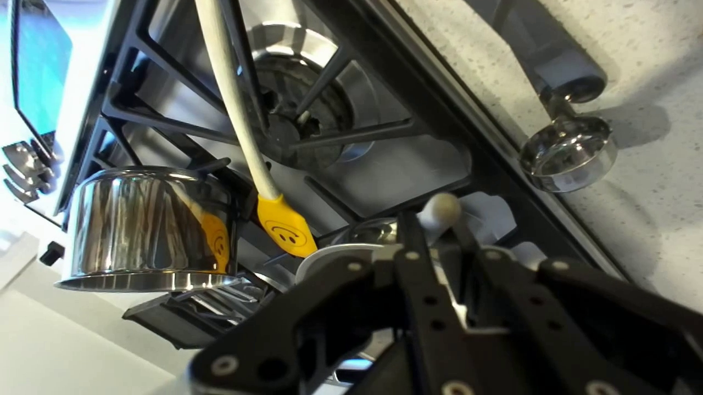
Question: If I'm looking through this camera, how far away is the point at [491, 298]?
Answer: About 10.9 cm from the camera.

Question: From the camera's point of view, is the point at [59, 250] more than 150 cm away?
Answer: no

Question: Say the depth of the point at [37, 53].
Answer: The depth is 44.4 cm.

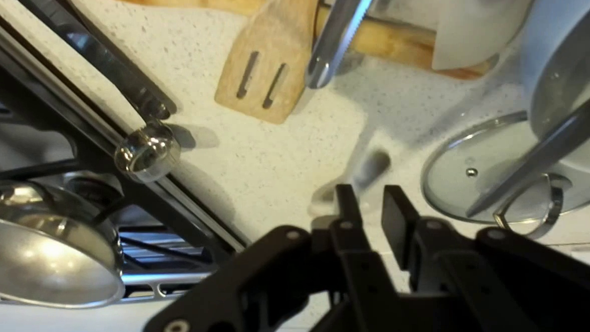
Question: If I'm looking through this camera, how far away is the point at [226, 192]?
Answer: About 43.9 cm from the camera.

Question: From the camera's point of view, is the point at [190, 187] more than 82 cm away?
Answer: no

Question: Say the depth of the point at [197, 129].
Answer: The depth is 34.8 cm.

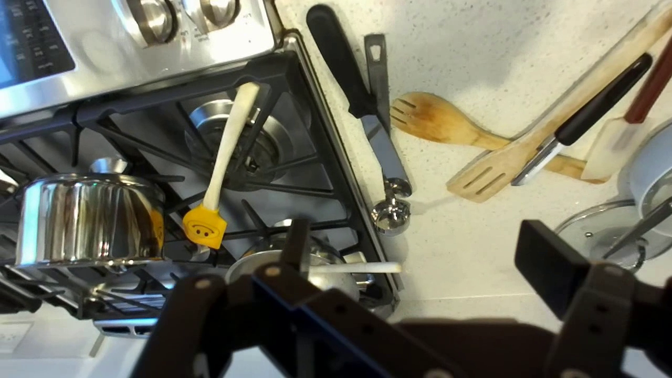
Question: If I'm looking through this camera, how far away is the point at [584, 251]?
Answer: About 59.9 cm from the camera.

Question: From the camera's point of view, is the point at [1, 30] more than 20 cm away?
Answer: yes

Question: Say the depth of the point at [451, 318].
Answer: The depth is 78.6 cm.

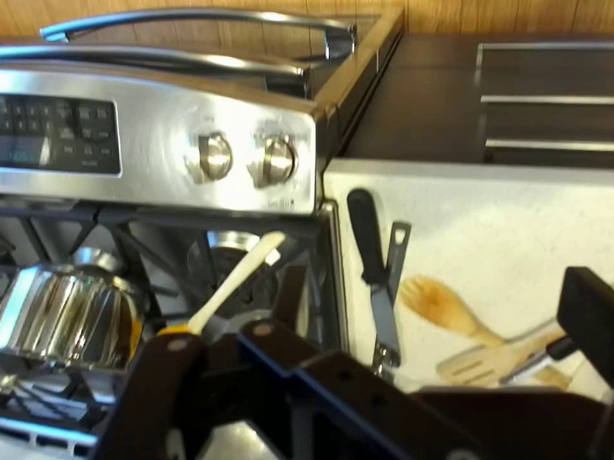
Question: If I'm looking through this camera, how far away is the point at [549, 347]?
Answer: About 54.0 cm from the camera.

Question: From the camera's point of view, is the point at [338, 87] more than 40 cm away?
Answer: yes

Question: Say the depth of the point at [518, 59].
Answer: The depth is 89.3 cm.

